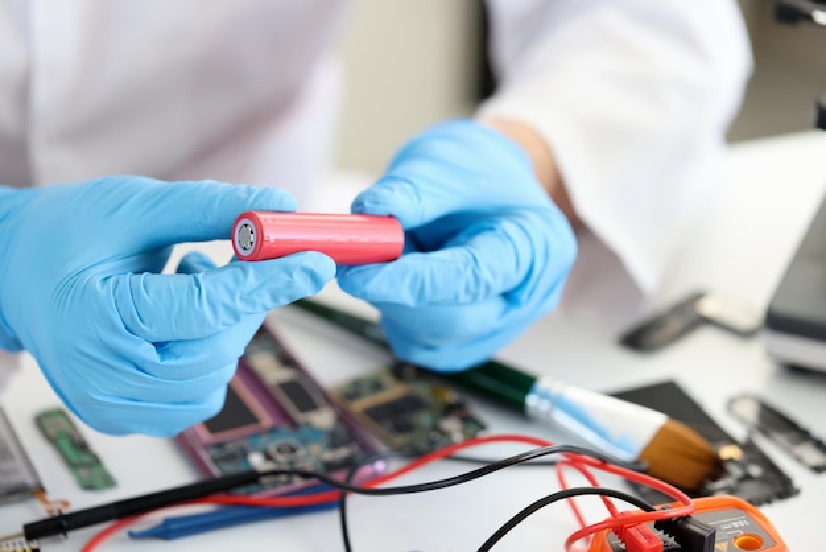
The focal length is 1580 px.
the disassembled phone part at <279, 424> measured width - 8.0 centimeters
the blue nitrile glove at <462, 247> measured width - 10.0 centimeters
d(the disassembled phone part at <279, 424>, the blue nitrile glove at <462, 247>) - 10.4 centimeters
